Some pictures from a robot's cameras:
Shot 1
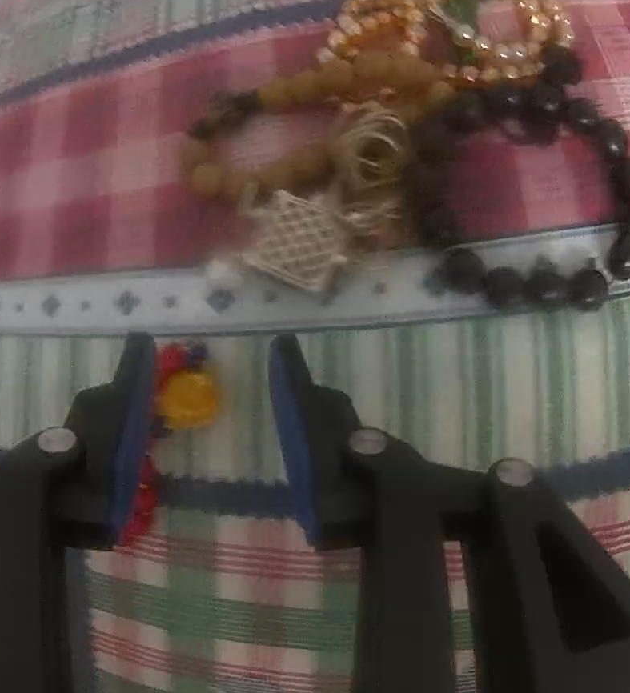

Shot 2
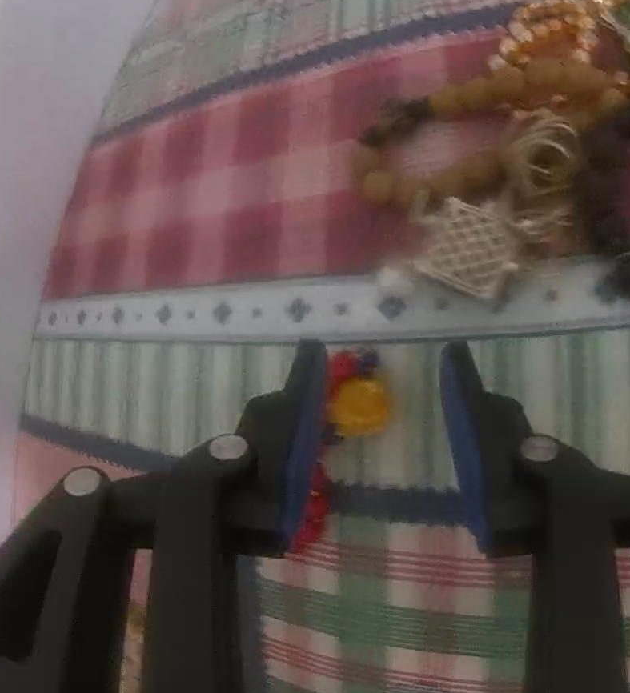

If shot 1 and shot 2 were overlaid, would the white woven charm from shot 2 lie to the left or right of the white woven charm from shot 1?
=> right
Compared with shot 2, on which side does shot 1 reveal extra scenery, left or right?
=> right
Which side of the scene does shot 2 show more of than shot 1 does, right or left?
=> left
